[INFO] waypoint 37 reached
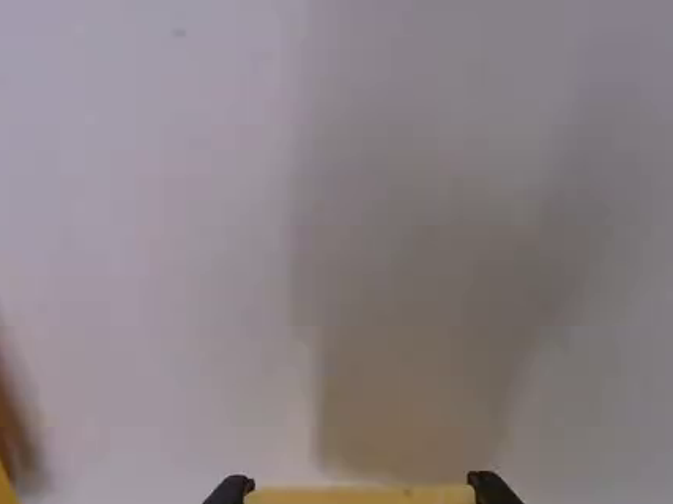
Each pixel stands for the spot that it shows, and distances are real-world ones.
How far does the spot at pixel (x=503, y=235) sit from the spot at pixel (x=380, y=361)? 1.3 inches
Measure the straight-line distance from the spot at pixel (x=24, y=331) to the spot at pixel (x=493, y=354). 3.6 inches
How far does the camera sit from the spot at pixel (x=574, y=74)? 3.3 inches
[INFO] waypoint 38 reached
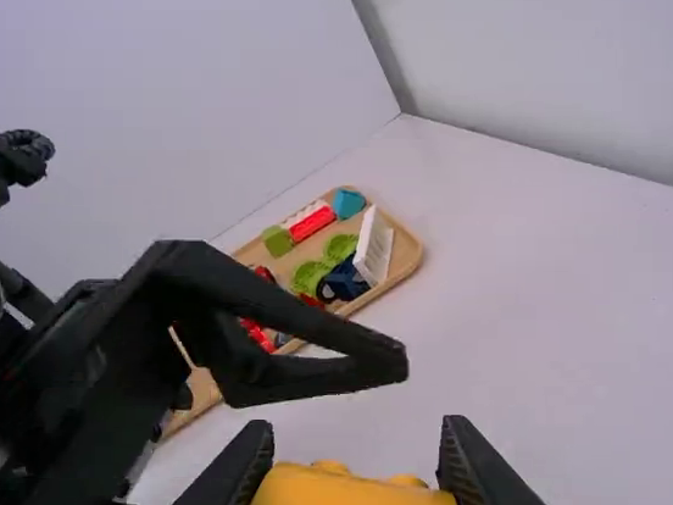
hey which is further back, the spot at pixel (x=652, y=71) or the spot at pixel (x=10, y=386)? The spot at pixel (x=652, y=71)
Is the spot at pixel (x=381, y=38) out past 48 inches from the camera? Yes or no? No
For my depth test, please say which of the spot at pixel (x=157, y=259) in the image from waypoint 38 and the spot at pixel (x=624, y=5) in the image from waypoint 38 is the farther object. The spot at pixel (x=624, y=5) in the image from waypoint 38
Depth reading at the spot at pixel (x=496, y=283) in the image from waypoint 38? 16.0 inches
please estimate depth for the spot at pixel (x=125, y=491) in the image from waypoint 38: 5.9 inches
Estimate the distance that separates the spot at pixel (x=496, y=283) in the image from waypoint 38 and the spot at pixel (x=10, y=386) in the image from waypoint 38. 14.3 inches
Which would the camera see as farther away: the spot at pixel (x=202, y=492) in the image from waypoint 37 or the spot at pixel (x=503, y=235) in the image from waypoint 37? The spot at pixel (x=202, y=492) in the image from waypoint 37
